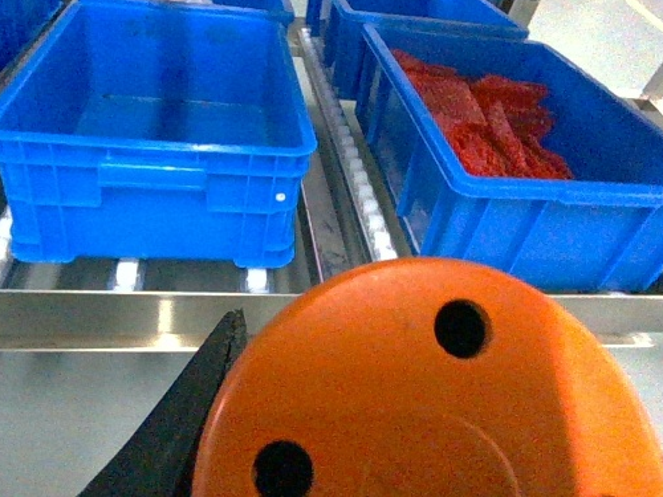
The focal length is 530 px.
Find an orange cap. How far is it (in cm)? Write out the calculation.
Location: (431, 392)
Edges: (227, 377), (626, 377)
Size in pixels = 626 - 227 = 399 px
Real size ~ 5.3 cm
Distance from the camera = focal length * real size / size in pixels = 530 * 5.3 / 399 = 7.0 cm
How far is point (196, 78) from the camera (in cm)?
90.1
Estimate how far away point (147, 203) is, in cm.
54.6
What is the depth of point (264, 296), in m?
0.563
